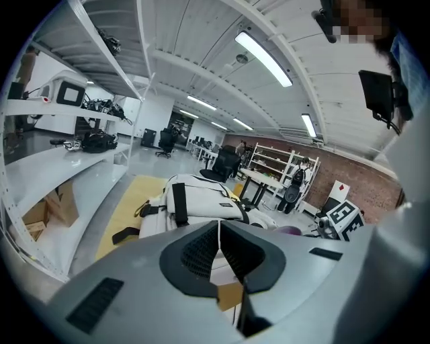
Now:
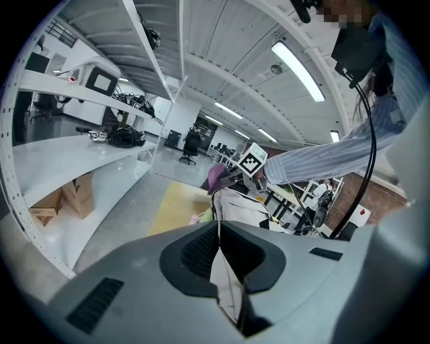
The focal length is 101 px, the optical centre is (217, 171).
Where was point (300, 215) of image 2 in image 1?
[282, 196]
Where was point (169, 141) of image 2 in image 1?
[145, 140]
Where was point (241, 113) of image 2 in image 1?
[215, 104]
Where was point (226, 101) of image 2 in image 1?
[198, 94]
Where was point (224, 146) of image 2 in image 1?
[202, 138]
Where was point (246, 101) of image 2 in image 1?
[218, 92]
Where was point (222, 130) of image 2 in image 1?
[198, 123]
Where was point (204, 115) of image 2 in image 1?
[179, 109]
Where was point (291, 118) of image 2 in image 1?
[264, 105]
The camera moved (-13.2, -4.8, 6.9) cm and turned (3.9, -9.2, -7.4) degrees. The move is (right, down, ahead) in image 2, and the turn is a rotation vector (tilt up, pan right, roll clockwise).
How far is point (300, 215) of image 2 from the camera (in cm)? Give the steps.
In image 1: (282, 196)
Lens distortion: too large to triangulate
Depth: about 297.5 cm
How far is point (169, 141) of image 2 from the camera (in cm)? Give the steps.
In image 1: (145, 140)
Lens distortion: too large to triangulate
Depth: about 483.3 cm
